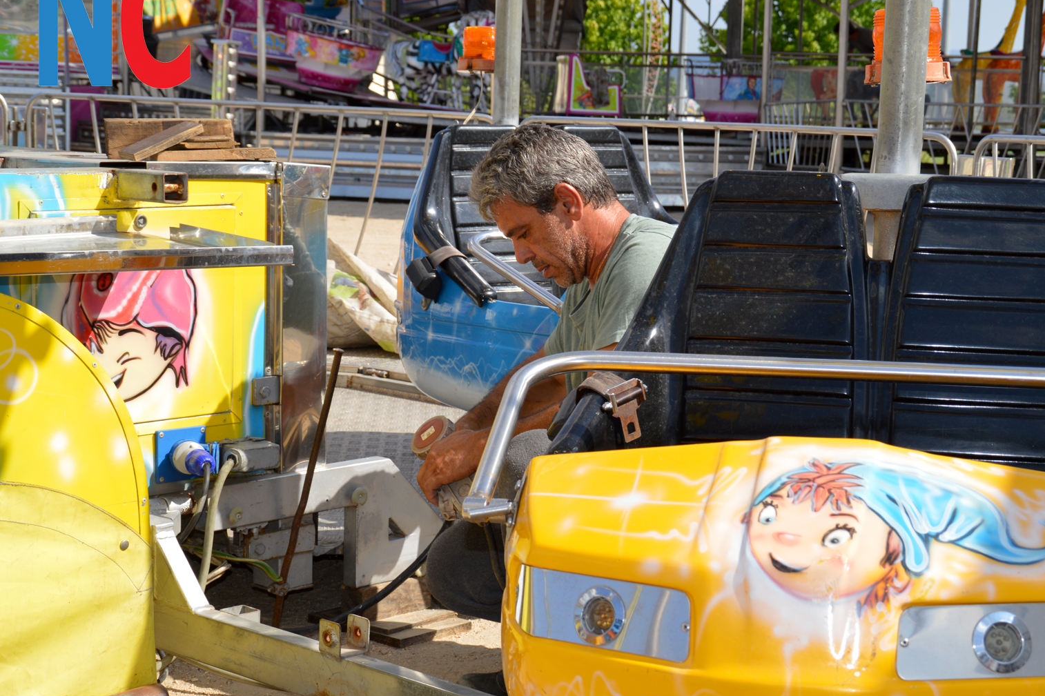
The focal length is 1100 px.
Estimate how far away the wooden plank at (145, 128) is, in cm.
244.7
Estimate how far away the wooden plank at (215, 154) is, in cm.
238.1
